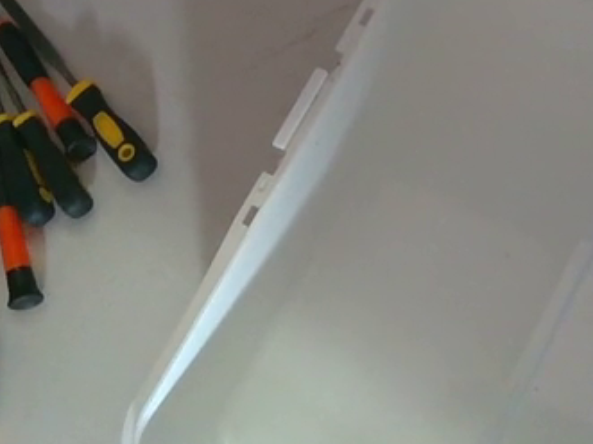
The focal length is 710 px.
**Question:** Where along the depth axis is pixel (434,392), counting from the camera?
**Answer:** 27.2 cm.

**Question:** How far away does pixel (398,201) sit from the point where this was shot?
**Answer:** 29.2 cm.

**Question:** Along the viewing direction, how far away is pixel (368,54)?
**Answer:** 24.5 cm.

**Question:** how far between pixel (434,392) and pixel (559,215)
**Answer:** 8.4 cm.

